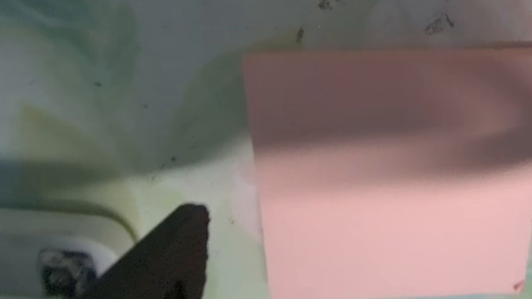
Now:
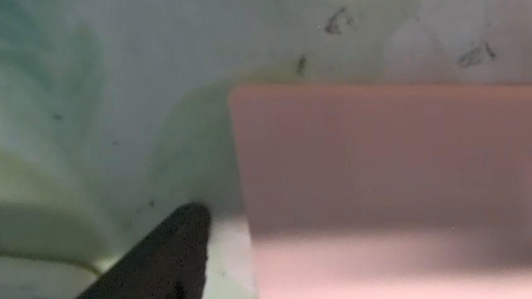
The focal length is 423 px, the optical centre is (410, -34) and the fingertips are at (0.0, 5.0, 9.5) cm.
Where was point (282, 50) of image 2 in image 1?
[284, 23]
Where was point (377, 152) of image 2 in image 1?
[361, 107]
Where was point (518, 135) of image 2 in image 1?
[474, 89]
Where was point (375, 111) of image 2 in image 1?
[360, 71]
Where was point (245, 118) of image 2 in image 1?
[254, 80]
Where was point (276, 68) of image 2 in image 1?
[279, 37]
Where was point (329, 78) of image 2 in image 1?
[322, 45]
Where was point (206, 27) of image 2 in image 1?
[224, 5]
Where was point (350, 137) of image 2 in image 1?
[340, 94]
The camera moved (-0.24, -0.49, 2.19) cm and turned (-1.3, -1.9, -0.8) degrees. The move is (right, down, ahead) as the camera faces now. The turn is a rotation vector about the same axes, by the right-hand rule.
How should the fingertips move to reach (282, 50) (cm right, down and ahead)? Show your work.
In image 1: (284, 23)
Lens distortion: small
With the camera's turn undone = (284, 23) rotated by (1.3, 1.9, 0.8) degrees = (299, 11)
Parallax in y = 11 - 50 = -39 px
Pixels from centre = 11 - (-34) = 45 px
Depth = (focal length · move down - pixels from centre · move ahead) / parallax = (423 · (-0.49) - 45 · 2.19) / (-39) = (-207.27 - 98.55) / (-39) = -305.82 / (-39) = 7.8 cm
Right of the camera ≈ -2.4 cm
Down from the camera ≈ 1.4 cm
Offset = (right, down, depth) - fingertips = (-2.4, 1.4, 7.8) - (0.0, 5.0, 9.5) = (-2.4, -3.6, -1.7) cm
Would closing now pinch that exact spot? no
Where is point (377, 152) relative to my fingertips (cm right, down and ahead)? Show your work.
In image 1: (361, 107)
Lens distortion: small
With the camera's turn undone = (361, 107) rotated by (1.3, 1.9, 0.8) degrees = (374, 95)
Parallax in y = 95 - 152 = -57 px
Pixels from centre = 95 - (-34) = 129 px
Depth = (focal length · move down - pixels from centre · move ahead) / parallax = (423 · (-0.49) - 129 · 2.19) / (-57) = (-207.27 - 282.51) / (-57) = -489.78 / (-57) = 8.6 cm
Right of the camera ≈ -0.7 cm
Down from the camera ≈ 3.5 cm
Offset = (right, down, depth) - fingertips = (-0.7, 3.5, 8.6) - (0.0, 5.0, 9.5) = (-0.7, -1.5, -0.9) cm
Would closing now pinch that exact spot? maybe
